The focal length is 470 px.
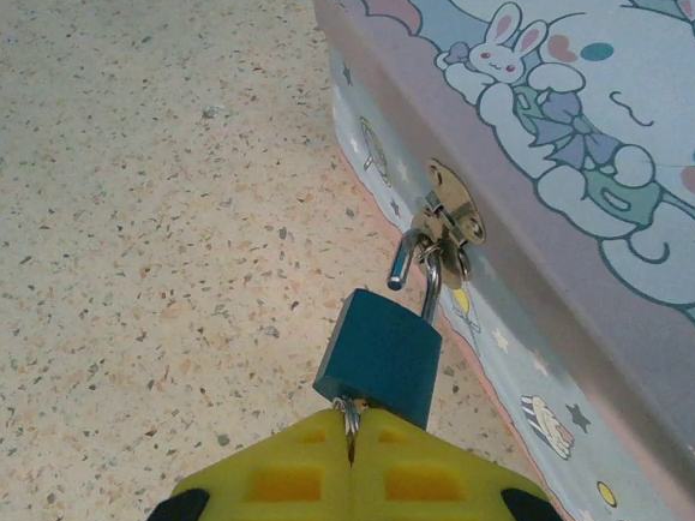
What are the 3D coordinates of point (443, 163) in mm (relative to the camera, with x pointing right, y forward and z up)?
(21, 102, 21)

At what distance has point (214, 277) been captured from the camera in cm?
16.9

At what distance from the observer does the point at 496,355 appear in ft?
0.406

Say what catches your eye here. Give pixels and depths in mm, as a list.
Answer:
- key [349, 419]: 87 mm
- cartoon tin box [585, 151]: 95 mm

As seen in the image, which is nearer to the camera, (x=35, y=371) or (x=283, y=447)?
(x=283, y=447)

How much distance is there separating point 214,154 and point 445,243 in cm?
12.0

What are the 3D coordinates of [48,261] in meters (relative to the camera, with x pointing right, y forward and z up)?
(-0.112, 0.175, 0.000)

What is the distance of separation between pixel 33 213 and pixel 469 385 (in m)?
0.178

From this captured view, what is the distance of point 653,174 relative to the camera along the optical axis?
9.2 centimetres

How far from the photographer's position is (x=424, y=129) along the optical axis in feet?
0.338

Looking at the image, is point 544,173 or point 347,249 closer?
point 544,173

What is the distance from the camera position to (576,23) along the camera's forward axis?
11.4 centimetres

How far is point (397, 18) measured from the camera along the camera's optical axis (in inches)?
4.60

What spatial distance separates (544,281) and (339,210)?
106 mm

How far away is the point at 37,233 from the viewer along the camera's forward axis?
0.181 meters

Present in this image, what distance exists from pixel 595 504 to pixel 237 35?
237mm

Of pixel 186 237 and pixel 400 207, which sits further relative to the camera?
pixel 186 237

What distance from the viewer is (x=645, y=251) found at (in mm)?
84
